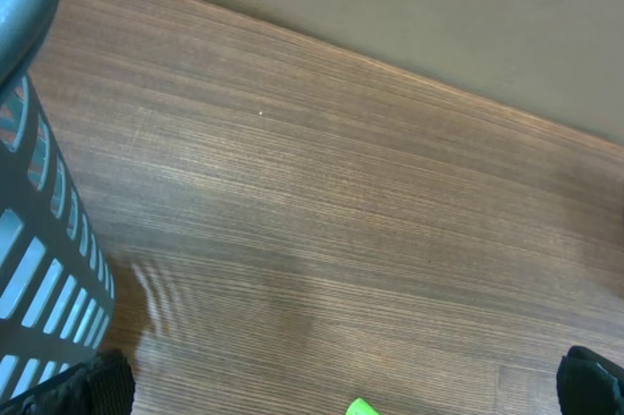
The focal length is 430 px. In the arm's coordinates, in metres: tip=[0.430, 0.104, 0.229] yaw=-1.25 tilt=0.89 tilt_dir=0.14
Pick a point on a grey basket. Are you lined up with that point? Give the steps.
Grey basket: at (19, 283)
Going straight down, the gripper lands at: (271, 395)
Offset right in the picture ≈ -0.104 m
Offset up in the picture ≈ 0.032 m
Picture right, in the arm's axes = (cos(yaw), sin(yaw)) = (cos(-1.25), sin(-1.25)) = (0.315, -0.949)
Picture up, in the arm's axes = (-sin(yaw), cos(yaw)) = (0.949, 0.315)
Move = offset right · picture right + offset up · picture up = -0.104 · (0.315, -0.949) + 0.032 · (0.949, 0.315) = (-0.002, 0.109) m
New position = tip + move = (0.430, 0.104) + (-0.002, 0.109) = (0.428, 0.213) m
Distance to move = √((-0.002)² + 0.109²) = 0.109 m
Lined up (within 0.02 m)? 0.109 ≥ 0.02, so no
